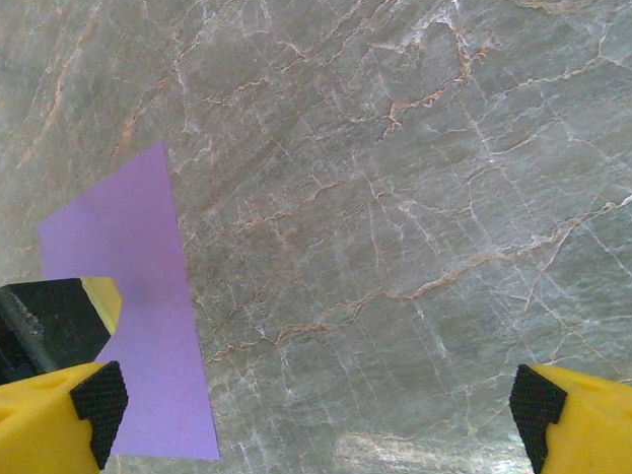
The estimated depth of the surface at 352,117 from the camera is 16.9 cm.
Along the camera's viewing axis, the surface at 336,143 is 17.4 cm out.
In camera coordinates, the surface at 156,28 has a depth of 24.7 cm.
Out of the surface at 587,275 and the surface at 198,25, the one further from the camera is the surface at 198,25.
